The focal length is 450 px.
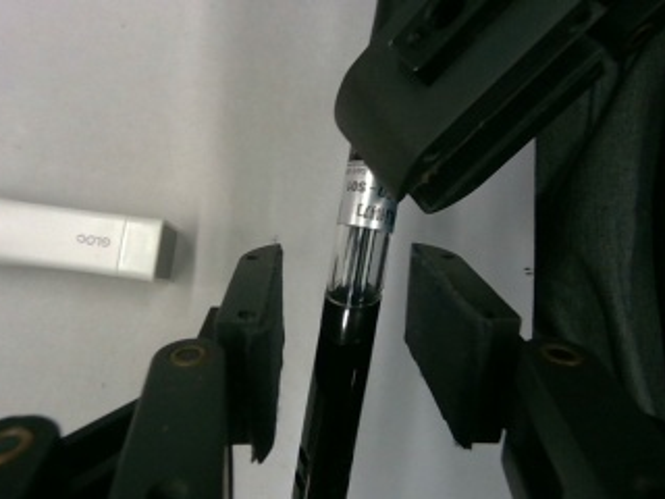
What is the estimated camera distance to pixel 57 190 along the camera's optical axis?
0.16m

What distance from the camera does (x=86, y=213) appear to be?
0.445 ft

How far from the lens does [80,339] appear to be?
0.493ft

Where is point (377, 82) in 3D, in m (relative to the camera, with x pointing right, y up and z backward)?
(0.007, 0.028, -0.076)

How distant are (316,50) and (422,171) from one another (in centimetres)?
11.2

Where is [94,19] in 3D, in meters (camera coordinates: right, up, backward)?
(-0.091, 0.088, -0.167)

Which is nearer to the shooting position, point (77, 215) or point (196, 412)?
point (196, 412)

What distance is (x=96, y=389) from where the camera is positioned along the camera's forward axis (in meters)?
0.15

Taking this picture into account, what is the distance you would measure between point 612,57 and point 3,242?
0.16 meters

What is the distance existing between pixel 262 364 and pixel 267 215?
92mm

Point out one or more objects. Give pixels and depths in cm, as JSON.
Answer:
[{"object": "white glue stick", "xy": [25, 229], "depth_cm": 13.3}]

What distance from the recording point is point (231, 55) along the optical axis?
16.6 cm

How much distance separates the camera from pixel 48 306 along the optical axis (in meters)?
0.15

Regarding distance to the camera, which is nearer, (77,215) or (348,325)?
(348,325)

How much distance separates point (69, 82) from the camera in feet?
0.54

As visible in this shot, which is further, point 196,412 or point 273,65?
point 273,65

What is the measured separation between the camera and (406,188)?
0.08m

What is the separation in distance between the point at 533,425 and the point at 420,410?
0.09 m
